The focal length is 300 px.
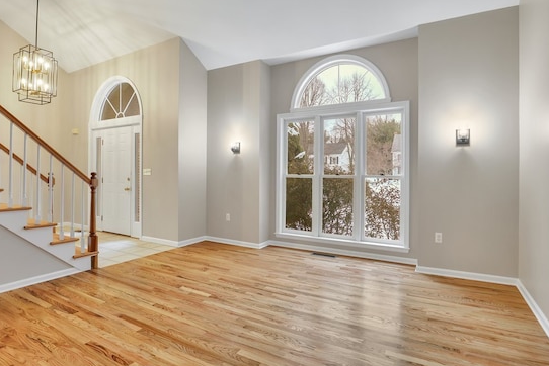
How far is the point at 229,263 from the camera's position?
4010 mm

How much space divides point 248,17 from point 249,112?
1.40 meters

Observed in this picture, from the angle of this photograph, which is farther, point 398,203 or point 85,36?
point 85,36

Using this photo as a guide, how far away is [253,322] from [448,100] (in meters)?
3.12

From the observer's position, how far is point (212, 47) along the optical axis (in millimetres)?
4756

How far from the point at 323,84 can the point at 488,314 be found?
3518 mm

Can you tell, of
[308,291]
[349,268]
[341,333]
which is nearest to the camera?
[341,333]

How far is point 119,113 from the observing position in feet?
18.5

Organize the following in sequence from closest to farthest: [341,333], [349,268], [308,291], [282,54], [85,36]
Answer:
[341,333], [308,291], [349,268], [282,54], [85,36]

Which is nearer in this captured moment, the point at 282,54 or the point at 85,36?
the point at 282,54

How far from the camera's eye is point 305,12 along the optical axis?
12.1ft

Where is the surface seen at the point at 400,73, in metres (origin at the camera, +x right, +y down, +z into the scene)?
(1.69, -1.47, 3.93)

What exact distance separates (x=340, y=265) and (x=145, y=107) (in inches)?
160

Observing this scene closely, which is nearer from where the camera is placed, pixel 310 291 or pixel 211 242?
pixel 310 291

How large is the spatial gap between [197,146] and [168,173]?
2.17 ft

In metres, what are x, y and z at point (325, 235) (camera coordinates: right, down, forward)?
(0.79, 0.79, 4.63)

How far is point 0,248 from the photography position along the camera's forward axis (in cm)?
302

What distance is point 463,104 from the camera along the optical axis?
330 cm

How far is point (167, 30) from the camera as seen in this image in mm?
4625

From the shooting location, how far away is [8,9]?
5.11 meters

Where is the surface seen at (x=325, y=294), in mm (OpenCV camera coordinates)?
(506, 1093, 2986)

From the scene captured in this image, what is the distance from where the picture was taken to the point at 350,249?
434 cm

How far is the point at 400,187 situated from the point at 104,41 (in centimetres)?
544
